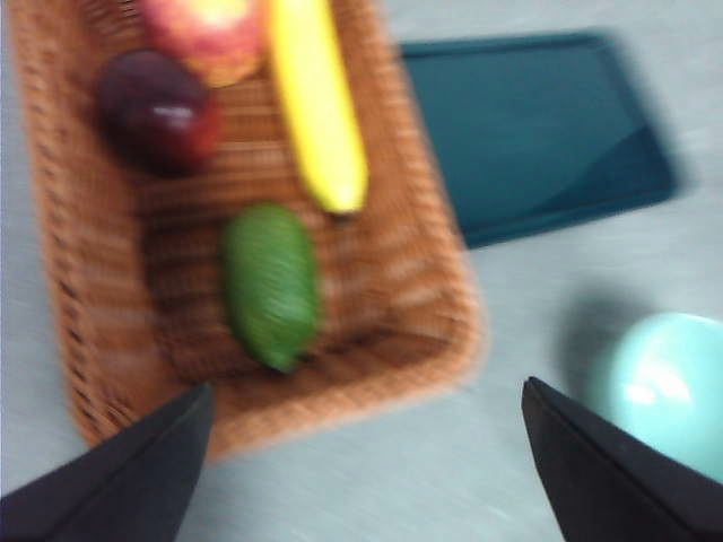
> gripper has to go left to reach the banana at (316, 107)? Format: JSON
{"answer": true}
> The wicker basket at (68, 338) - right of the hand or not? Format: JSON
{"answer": false}
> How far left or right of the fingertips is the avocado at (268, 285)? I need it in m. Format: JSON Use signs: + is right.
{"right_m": -0.051}
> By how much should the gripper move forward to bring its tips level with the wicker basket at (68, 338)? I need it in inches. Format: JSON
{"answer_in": 3.6}
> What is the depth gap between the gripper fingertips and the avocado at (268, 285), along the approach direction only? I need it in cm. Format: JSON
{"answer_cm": 13.1}
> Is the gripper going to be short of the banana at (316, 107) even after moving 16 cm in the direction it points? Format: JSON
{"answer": true}
